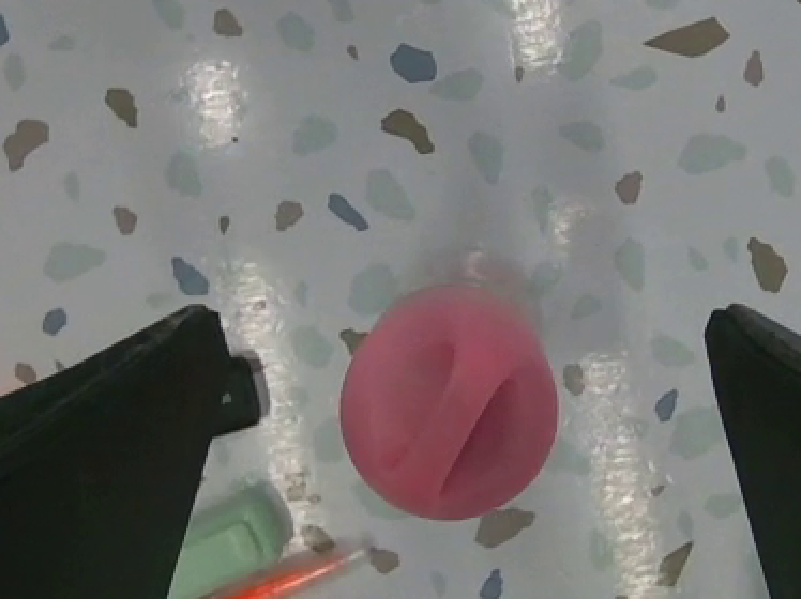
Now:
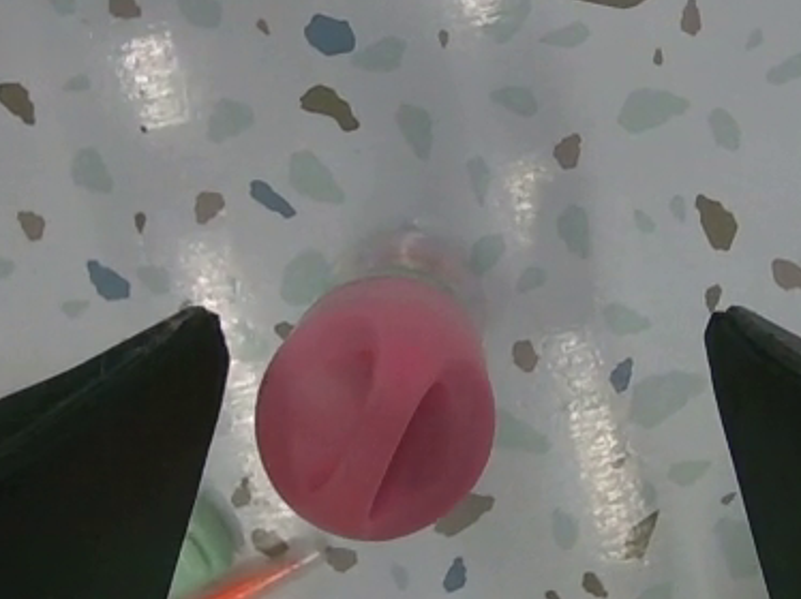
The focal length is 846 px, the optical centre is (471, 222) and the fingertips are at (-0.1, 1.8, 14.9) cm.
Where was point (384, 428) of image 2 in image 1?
[459, 415]
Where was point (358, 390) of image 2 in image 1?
[436, 379]
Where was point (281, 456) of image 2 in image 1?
[361, 437]
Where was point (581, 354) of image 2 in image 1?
[629, 381]
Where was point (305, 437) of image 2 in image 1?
[383, 420]
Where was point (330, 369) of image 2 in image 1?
[411, 359]
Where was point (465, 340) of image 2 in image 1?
[534, 346]
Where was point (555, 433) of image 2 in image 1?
[598, 456]
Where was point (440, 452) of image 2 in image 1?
[504, 447]
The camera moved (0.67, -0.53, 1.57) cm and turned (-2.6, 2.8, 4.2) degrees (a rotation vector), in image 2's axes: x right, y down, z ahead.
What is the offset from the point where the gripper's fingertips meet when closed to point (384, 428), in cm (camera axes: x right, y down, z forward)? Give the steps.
In image 1: (459, 415)
Lens distortion: small
Without the rotation = (459, 415) rotated by (2.6, -2.8, -4.2) degrees = (431, 377)
Parallax in y = 377 − 428 = -51 px
Pixels from centre = 377 − 222 = 155 px
Depth = (focal length × move down − pixels from centre × move ahead) ÷ parallax = (846 × (-0.53) − 155 × 1.57) ÷ (-51) = (-448.38 − 243.35) ÷ (-51) = -691.73 ÷ (-51) = 13.6 cm
Right of the camera = (x − centre x) × depth ÷ focal length = (384 − 471) × 13.6 ÷ 846 = -1.4 cm
Down from the camera = (y − centre y) × depth ÷ focal length = (428 − 222) × 13.6 ÷ 846 = 3.3 cm
Offset = (right, down, depth) − fingertips = (-1.4, 3.3, 13.6) − (-0.1, 1.8, 14.9) = (-1.3, 1.5, -1.3) cm
Between the fingers? yes
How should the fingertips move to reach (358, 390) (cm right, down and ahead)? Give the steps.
In image 1: (436, 379)
Lens distortion: small
Without the rotation = (436, 379) rotated by (2.6, -2.8, -4.2) degrees = (405, 344)
Parallax in x = 405 − 358 = 47 px
Pixels from centre = 405 − 471 = -66 px
Depth = (focal length × move right − pixels from centre × move ahead) ÷ parallax = (846 × 0.67 − (-66) × 1.57) ÷ 47 = (566.82 − (-103.62)) ÷ 47 = 670.44 ÷ 47 = 14.3 cm
Right of the camera = (x − centre x) × depth ÷ focal length = (358 − 471) × 14.3 ÷ 846 = -1.9 cm
Down from the camera = (y − centre y) × depth ÷ focal length = (390 − 222) × 14.3 ÷ 846 = 2.8 cm
Offset = (right, down, depth) − fingertips = (-1.9, 2.8, 14.3) − (-0.1, 1.8, 14.9) = (-1.8, 1.0, -0.6) cm
Between the fingers? yes
